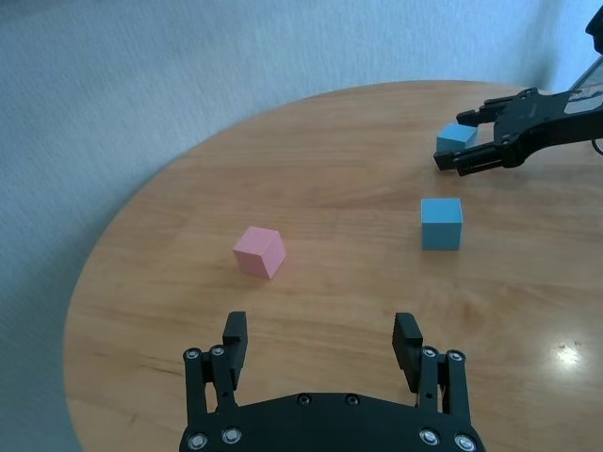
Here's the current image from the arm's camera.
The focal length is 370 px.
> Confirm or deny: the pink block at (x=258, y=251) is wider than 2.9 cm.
Yep.
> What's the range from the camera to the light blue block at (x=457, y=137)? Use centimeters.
That's 36.7 cm.
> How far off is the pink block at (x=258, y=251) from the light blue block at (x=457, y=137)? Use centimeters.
Looks like 23.0 cm.
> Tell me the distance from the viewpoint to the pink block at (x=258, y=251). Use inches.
The depth is 11.9 in.
